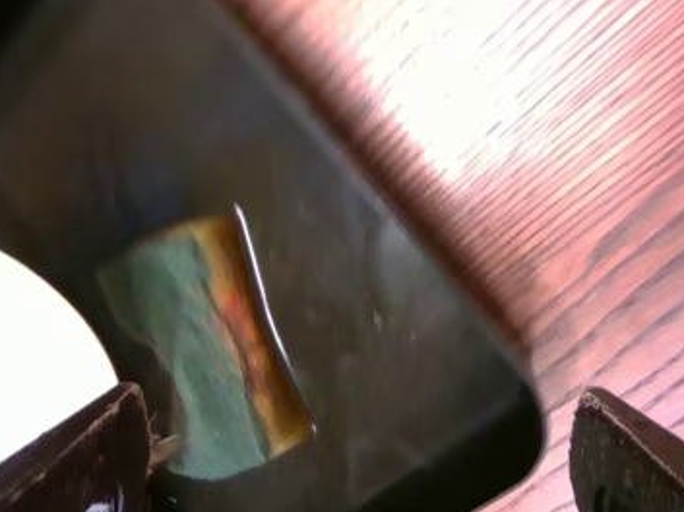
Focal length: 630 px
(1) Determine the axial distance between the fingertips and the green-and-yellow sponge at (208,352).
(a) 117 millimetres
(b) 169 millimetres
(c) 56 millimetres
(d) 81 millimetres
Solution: a
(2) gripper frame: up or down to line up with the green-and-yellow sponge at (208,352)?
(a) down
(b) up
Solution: a
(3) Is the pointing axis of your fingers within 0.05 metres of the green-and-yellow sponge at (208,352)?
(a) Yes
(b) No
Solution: b
